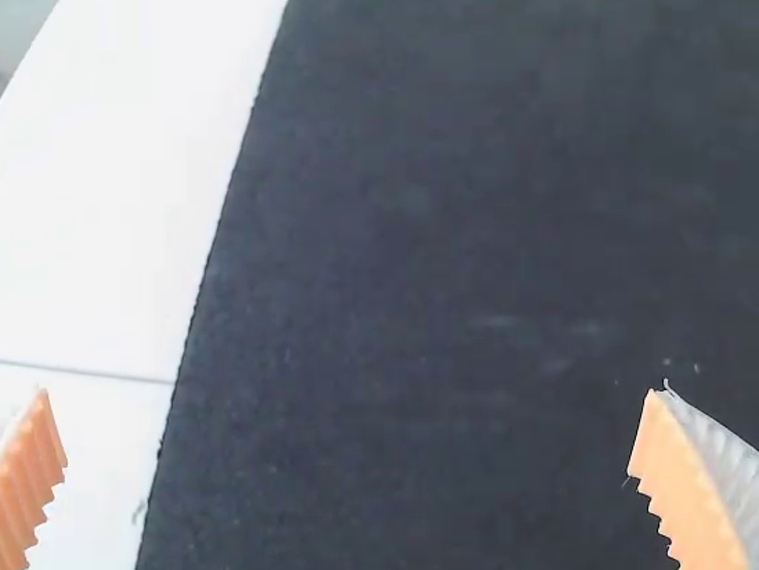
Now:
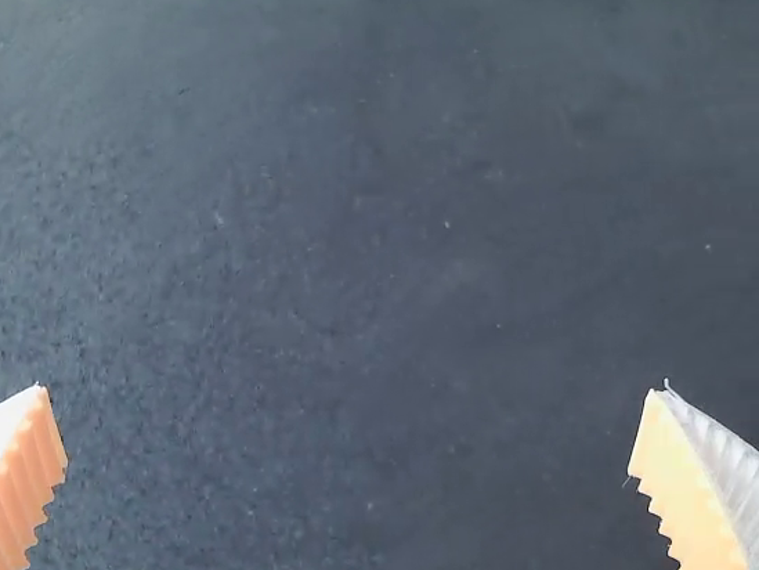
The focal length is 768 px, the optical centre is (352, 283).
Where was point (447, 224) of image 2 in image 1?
[687, 167]
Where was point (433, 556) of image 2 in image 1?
[675, 329]
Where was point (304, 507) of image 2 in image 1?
[606, 289]
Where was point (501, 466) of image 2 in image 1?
[712, 290]
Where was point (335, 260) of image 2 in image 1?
[627, 171]
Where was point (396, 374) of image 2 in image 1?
[659, 233]
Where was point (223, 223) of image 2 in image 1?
[561, 138]
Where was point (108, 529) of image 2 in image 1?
[479, 286]
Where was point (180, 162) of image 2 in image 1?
[532, 101]
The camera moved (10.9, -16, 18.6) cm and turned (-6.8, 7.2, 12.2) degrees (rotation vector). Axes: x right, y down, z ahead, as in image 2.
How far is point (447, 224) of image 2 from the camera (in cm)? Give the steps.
Same point in image 1: (687, 167)
Lens distortion: too large to triangulate
Depth by eye ≈ 32.1 cm
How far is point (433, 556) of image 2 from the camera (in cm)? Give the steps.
Same point in image 1: (675, 329)
Lens distortion: too large to triangulate
Depth by eye ≈ 26.3 cm
